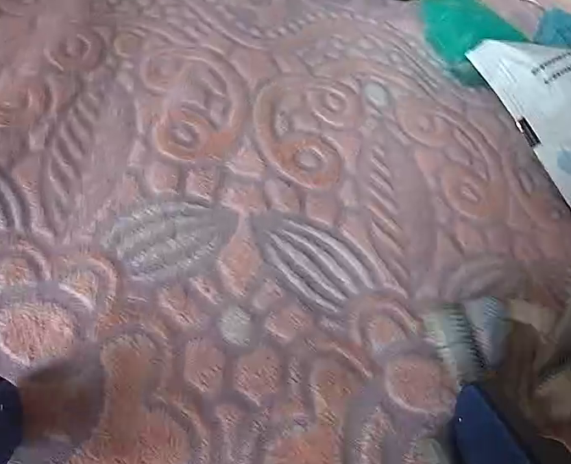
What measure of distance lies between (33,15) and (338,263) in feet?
0.502

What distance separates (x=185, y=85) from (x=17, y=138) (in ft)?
0.200

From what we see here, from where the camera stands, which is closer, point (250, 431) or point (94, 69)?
point (250, 431)

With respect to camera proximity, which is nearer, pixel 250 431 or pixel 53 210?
pixel 250 431

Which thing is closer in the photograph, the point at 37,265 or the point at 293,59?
the point at 37,265

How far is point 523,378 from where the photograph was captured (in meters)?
0.130

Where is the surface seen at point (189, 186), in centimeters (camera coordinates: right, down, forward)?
(-2.8, -1.3, 15.0)

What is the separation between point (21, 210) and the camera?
5.17 inches

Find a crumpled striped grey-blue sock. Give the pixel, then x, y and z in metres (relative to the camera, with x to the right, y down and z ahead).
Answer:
(519,344), at (0.066, 0.031, 0.132)

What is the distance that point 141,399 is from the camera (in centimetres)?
11.2

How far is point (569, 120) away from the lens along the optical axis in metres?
0.169

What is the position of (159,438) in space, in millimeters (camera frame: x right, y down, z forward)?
(-27, 46, 108)

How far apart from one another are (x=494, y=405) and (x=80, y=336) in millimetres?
96

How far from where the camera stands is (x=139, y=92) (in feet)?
0.551

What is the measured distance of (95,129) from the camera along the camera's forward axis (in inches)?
6.06

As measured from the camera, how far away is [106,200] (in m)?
0.140

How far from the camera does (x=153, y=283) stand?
0.427 feet

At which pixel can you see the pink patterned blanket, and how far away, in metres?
(154,140), 0.158 metres

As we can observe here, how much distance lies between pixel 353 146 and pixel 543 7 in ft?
0.815
